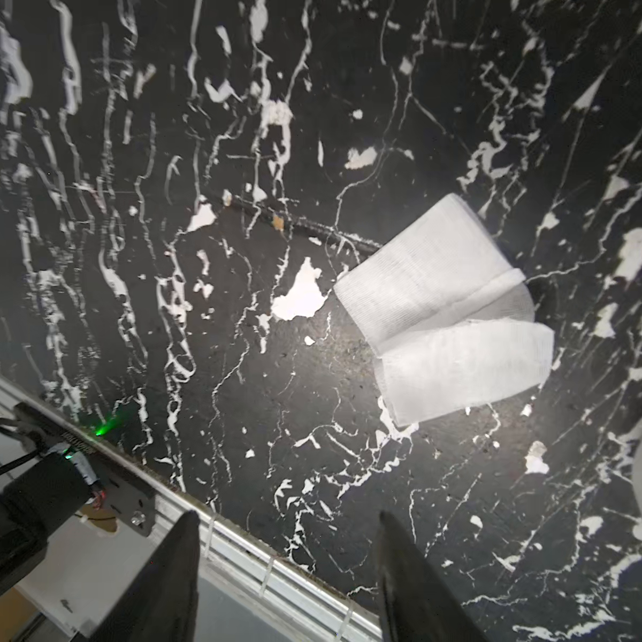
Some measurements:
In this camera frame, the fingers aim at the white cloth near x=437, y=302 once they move up.
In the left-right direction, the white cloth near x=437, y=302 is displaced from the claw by 70mm to the right.
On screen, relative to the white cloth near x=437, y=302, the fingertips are lower.
